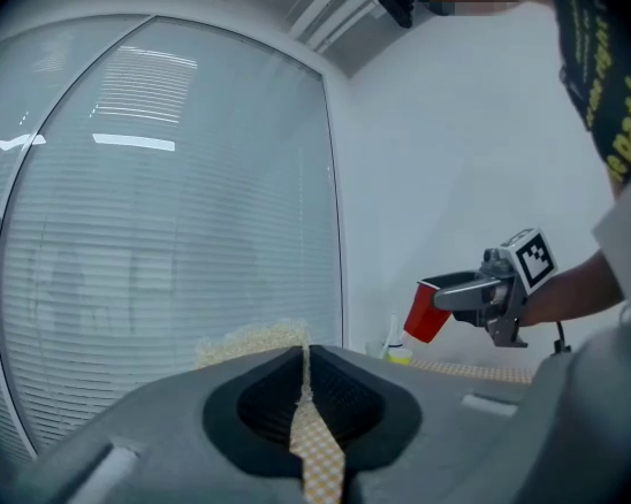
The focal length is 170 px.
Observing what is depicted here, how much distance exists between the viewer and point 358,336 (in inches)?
25.06

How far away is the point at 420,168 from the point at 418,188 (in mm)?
106

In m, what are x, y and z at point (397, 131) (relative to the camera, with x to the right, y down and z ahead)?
(0.441, -0.647, 0.790)

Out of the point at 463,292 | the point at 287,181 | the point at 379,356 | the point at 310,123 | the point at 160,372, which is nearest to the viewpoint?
the point at 463,292

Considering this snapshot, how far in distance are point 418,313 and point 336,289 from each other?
0.436 metres

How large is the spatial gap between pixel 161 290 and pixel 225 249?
0.188 meters

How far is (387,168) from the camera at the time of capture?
76.1cm

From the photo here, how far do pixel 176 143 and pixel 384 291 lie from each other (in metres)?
0.862

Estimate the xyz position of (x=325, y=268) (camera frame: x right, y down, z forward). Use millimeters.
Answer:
(36, 61, 626)

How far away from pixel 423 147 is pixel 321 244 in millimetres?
684

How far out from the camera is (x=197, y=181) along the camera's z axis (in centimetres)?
39.7

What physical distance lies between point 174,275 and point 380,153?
974 millimetres

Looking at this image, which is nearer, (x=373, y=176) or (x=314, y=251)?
(x=314, y=251)

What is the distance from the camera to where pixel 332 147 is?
2.513ft

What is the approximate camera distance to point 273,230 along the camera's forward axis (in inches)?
20.60

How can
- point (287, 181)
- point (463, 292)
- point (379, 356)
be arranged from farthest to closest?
1. point (287, 181)
2. point (379, 356)
3. point (463, 292)

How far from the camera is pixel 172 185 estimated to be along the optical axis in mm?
353

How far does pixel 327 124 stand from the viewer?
0.795 metres

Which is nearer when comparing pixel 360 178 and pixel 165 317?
pixel 165 317

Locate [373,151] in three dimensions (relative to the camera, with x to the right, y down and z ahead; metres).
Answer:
(0.300, -0.520, 0.812)

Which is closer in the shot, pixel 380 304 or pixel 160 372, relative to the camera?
pixel 160 372

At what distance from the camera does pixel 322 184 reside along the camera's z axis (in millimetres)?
689

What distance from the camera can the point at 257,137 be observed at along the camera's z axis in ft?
1.758
